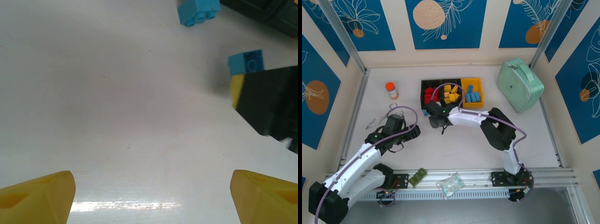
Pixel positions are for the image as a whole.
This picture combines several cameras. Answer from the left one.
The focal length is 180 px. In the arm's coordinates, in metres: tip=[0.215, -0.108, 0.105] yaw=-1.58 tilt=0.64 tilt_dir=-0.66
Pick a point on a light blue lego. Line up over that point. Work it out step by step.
Light blue lego: at (245, 62)
Where the gripper would land: (113, 152)
Offset right in the image ≈ 0.128 m
Offset up in the image ≈ 0.088 m
Image right, in the arm's axes = (cos(yaw), sin(yaw)) = (cos(-1.58), sin(-1.58)) = (-0.009, -1.000)
Image up, in the arm's axes = (-sin(yaw), cos(yaw)) = (1.000, -0.009)
Move = offset right × image right + offset up × image up = 0.128 × (-0.009, -1.000) + 0.088 × (1.000, -0.009) = (0.087, -0.129) m
Target = tip + move = (0.215, -0.108) + (0.087, -0.129) = (0.302, -0.237) m
Distance to move = √(0.087² + (-0.129)²) = 0.156 m
Lined up before moving (within 0.02 m)? 0.156 ≥ 0.02, so no
